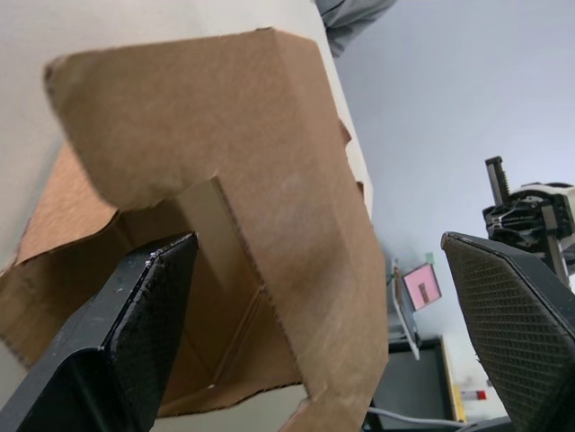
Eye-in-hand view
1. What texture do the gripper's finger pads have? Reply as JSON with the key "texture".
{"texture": "fine grid-like texture"}
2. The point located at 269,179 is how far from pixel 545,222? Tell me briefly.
~27 cm
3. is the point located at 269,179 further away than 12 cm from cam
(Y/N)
N
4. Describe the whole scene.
An open brown cardboard box sits on a pale surface, with its flaps sticking out. Two black gripper fingers with textured pads reach in from the left and right edges. In the background on the right are a pink object, a cable, a dark container and some black machinery in front of a pale wall.
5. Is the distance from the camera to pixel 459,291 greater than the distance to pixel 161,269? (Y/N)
Y
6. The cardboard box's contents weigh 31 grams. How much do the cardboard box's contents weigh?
31 grams
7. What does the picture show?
A close view of an open brown cardboard box between two black gripper fingers.
